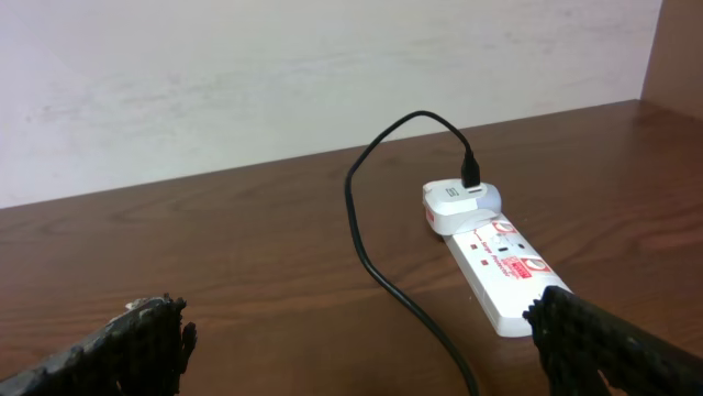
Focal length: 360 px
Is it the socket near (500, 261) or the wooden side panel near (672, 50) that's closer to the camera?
the socket

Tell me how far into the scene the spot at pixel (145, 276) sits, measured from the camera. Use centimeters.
40.3 centimetres

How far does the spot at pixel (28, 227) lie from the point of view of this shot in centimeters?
55.2 centimetres

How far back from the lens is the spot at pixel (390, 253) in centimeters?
37.6 centimetres

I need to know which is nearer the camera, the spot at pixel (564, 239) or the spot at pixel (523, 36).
the spot at pixel (564, 239)

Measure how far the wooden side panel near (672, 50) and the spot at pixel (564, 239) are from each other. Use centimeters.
44.4 centimetres

